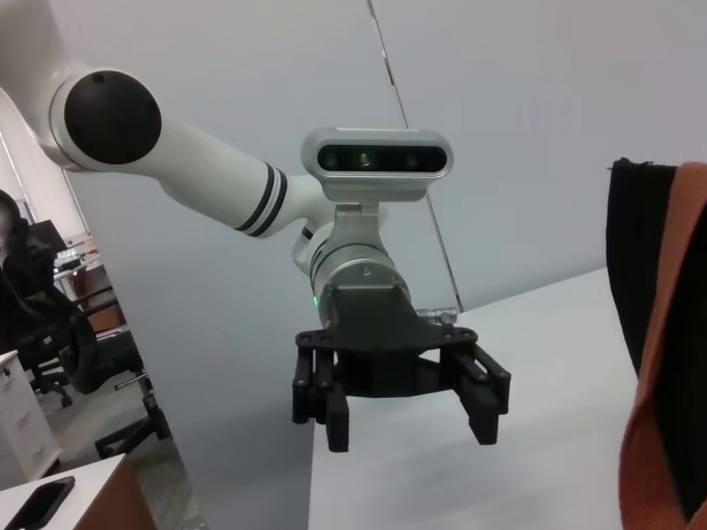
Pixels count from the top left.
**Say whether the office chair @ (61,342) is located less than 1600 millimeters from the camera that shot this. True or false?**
False

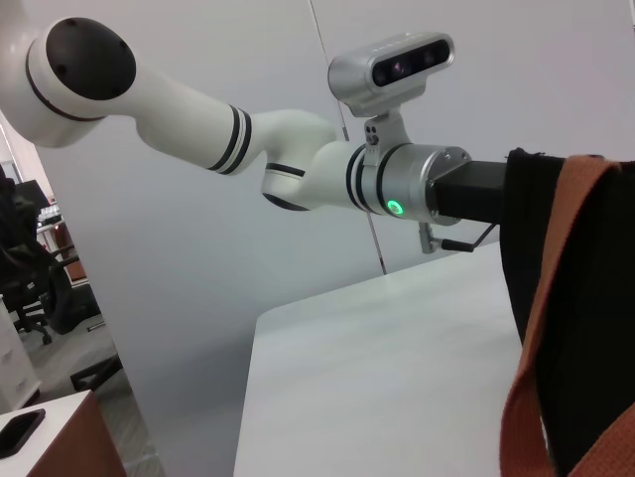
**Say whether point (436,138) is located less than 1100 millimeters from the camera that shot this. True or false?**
True

